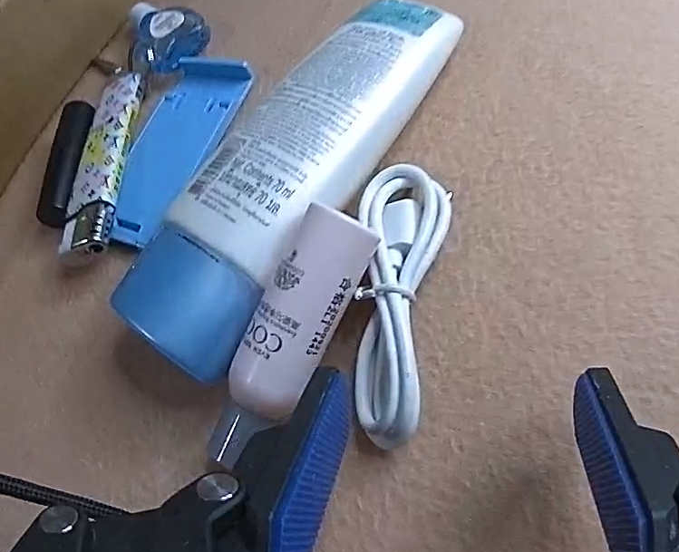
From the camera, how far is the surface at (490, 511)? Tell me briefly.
The surface at (490, 511) lies at roughly 0.129 meters from the camera.
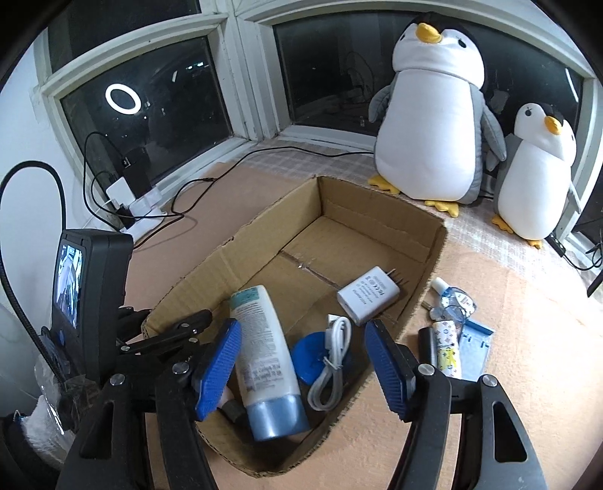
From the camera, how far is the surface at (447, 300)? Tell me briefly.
The surface at (447, 300) lies at roughly 0.199 meters from the camera.
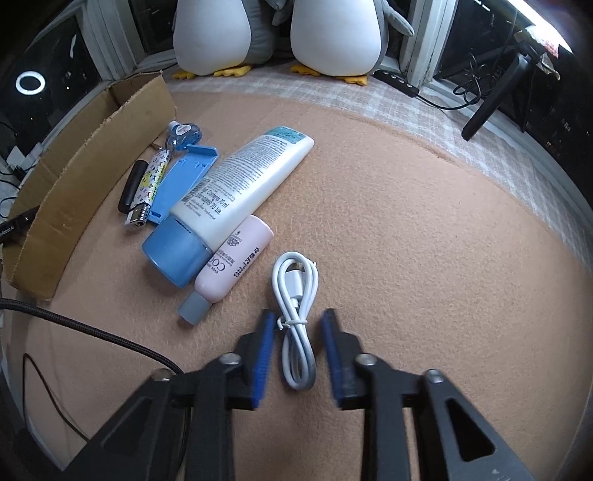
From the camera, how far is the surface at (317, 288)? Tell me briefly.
The surface at (317, 288) lies at roughly 0.135 meters from the camera.
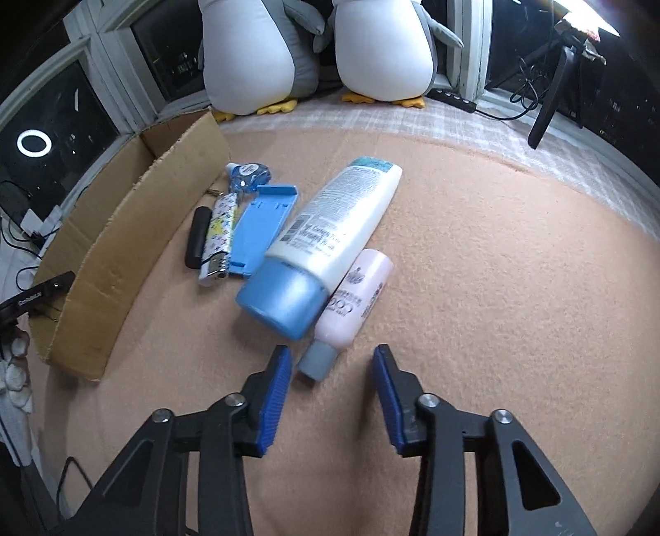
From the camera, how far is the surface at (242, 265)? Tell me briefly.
The surface at (242, 265) lies at roughly 0.162 meters from the camera.
